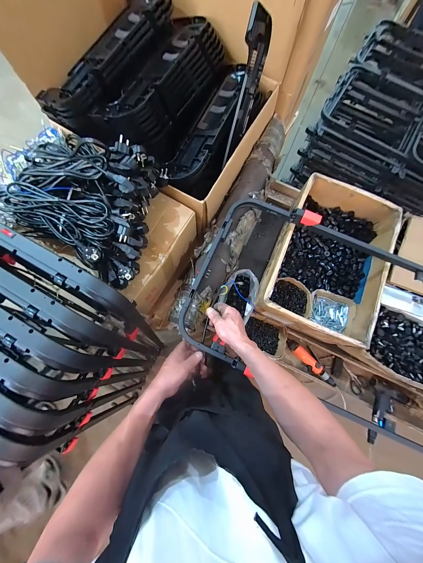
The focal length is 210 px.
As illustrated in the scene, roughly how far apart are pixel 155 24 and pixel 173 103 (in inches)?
8.96

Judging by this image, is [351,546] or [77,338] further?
[77,338]

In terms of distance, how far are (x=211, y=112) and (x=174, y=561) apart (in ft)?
3.094

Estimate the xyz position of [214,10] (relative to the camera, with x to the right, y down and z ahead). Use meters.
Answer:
(0.010, -0.970, 0.736)

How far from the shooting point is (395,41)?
1.524m

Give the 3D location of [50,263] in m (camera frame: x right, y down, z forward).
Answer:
(-0.338, -0.038, 0.432)

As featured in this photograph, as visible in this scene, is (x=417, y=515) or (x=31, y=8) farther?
(x=31, y=8)

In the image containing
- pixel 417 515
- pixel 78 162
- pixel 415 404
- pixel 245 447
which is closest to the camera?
pixel 417 515

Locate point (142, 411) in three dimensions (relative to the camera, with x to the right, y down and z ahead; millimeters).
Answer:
(-150, 282, 447)

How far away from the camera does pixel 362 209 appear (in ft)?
2.677

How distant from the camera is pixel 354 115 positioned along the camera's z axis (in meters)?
1.501

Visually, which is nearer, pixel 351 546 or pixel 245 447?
pixel 351 546

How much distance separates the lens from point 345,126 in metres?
1.168

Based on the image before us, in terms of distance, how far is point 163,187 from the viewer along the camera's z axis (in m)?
0.583

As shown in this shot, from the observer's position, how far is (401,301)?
0.760m

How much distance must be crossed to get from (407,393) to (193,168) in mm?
1129

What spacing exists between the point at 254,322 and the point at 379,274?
45.0 centimetres

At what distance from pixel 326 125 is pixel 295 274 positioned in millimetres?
1015

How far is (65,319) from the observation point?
417 millimetres

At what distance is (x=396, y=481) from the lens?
251 millimetres

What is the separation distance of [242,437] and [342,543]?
0.596ft

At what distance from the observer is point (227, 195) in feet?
2.410

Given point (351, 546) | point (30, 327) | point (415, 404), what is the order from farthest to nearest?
1. point (415, 404)
2. point (30, 327)
3. point (351, 546)
